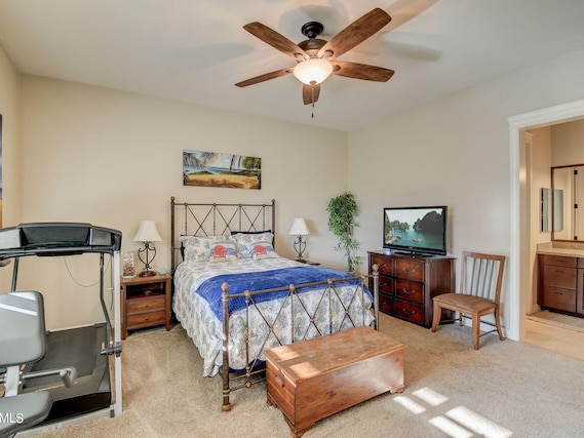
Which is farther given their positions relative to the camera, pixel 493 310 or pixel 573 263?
pixel 573 263

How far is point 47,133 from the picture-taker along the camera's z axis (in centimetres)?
343

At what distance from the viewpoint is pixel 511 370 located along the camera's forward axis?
2.83 metres

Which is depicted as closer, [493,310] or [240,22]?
[240,22]

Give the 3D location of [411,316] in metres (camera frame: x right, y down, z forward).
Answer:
(1.58, 1.30, 4.08)

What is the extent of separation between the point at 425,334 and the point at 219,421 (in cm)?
263

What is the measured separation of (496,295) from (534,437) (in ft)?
5.92

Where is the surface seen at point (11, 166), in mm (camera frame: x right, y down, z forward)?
(-2966, -554, 3026)

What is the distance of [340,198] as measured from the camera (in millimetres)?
5497

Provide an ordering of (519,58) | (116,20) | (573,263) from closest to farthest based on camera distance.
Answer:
(116,20)
(519,58)
(573,263)

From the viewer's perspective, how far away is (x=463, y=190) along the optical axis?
13.3 feet

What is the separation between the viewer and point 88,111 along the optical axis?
3.64 m

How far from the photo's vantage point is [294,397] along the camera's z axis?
1.89 meters

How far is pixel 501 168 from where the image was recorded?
3692 millimetres

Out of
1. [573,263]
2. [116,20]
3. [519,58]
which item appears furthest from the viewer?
[573,263]

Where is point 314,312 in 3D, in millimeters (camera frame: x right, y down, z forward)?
(200, 846, 2722)

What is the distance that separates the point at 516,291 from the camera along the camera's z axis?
3538 millimetres

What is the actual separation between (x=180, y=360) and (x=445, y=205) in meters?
3.81

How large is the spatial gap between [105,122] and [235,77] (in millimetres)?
1805

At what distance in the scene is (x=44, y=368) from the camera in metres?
2.56

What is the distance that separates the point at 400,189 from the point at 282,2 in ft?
11.1

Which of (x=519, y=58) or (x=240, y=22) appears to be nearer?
(x=240, y=22)

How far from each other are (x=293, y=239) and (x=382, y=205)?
1.63 metres
